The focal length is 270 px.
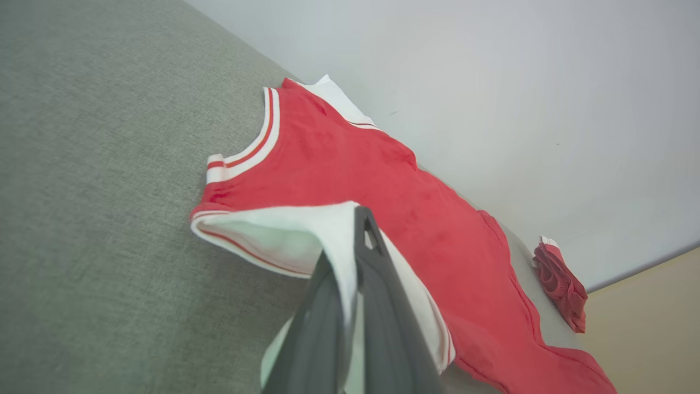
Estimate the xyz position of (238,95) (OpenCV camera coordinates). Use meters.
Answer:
(-0.107, -0.106, 0.246)

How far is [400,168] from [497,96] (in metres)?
0.37

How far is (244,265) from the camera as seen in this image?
160mm

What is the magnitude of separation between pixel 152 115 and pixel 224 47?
159 mm

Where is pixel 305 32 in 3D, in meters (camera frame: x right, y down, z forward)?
(-0.087, -0.328, 0.482)

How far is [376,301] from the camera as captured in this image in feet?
0.22

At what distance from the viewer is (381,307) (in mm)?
66

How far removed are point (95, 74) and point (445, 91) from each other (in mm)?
565

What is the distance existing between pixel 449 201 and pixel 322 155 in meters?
0.24

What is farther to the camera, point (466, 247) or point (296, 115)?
point (466, 247)

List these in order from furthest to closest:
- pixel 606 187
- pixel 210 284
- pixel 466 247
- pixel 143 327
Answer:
1. pixel 606 187
2. pixel 466 247
3. pixel 210 284
4. pixel 143 327

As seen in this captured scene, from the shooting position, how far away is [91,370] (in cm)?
10.1

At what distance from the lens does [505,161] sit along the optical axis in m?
0.68

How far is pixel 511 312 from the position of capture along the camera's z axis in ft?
1.11

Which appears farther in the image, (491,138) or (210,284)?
(491,138)

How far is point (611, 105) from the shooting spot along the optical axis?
0.58 metres

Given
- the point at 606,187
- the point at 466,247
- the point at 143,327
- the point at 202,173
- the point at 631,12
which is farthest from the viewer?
the point at 606,187

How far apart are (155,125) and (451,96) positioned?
55.8cm

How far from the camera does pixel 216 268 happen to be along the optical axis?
149 millimetres

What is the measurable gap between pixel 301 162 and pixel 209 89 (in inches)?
3.97

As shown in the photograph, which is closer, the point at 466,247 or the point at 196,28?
the point at 196,28

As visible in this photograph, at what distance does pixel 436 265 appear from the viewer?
285 millimetres

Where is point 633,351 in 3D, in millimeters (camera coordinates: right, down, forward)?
(953, 487, 835)
